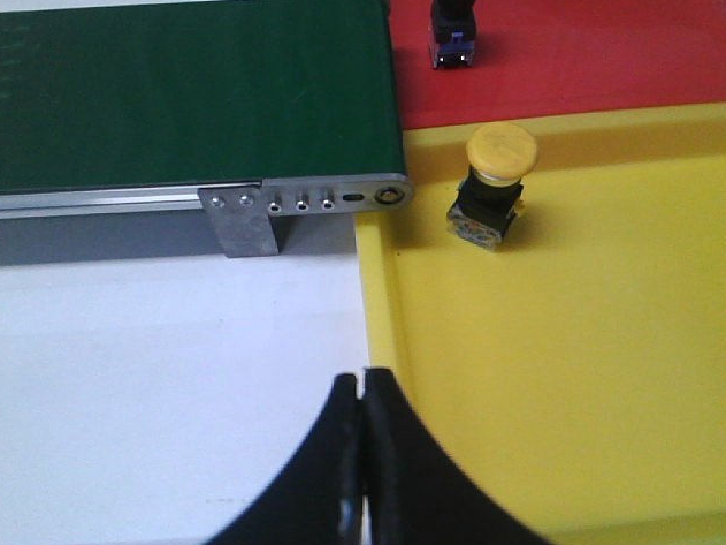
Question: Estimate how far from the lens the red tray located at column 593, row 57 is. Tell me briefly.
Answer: The depth is 44.1 cm.

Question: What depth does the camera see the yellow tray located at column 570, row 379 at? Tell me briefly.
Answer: The camera is 31.2 cm from the yellow tray located at column 570, row 379.

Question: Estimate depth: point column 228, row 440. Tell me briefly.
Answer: The depth is 30.2 cm.

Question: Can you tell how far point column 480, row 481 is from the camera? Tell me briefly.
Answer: Estimated at 28.9 cm.

